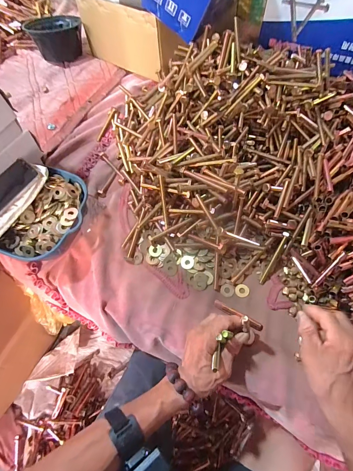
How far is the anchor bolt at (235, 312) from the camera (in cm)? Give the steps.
Endpoints: (214, 302), (262, 329)
Physical size: about 9.5 cm
Apparent size = sqrt((262 - 214)^2 + (329 - 302)^2) = 55 px
Focal length: about 270 px
Depth = focal length * physical size / apparent size = 270 * 9.5 / 55 = 46.6 cm
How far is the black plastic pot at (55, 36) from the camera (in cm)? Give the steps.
Endpoints: (22, 28), (81, 28)
Physical size: about 18.0 cm
Apparent size = 81 - 22 = 59 px
Depth = focal length * physical size / apparent size = 270 * 18.0 / 59 = 82.4 cm
